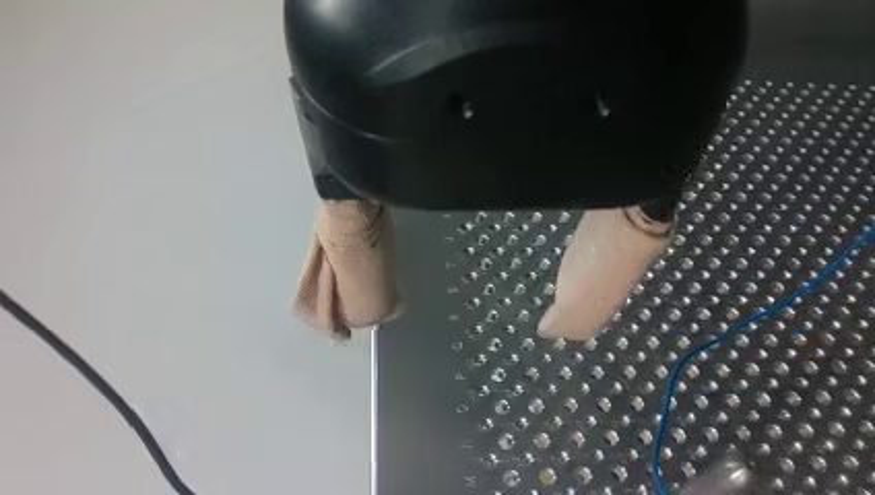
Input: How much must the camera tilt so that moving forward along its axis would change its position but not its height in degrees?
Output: 54°.
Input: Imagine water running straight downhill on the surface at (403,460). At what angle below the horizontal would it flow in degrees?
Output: 0°.
